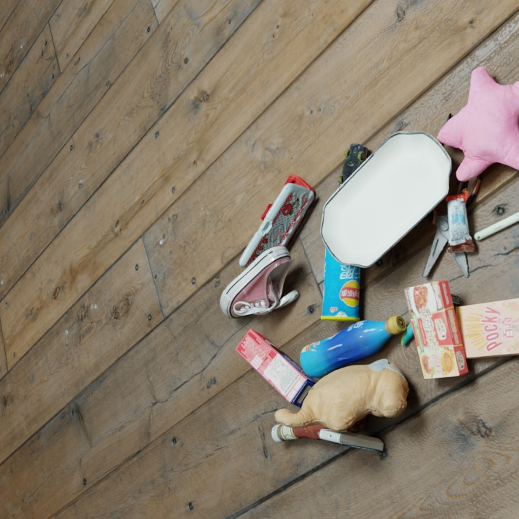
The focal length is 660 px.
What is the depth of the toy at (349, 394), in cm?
111.4
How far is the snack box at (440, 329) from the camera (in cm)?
106.5
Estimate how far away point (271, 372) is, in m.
1.252
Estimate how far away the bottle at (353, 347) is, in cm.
118.4
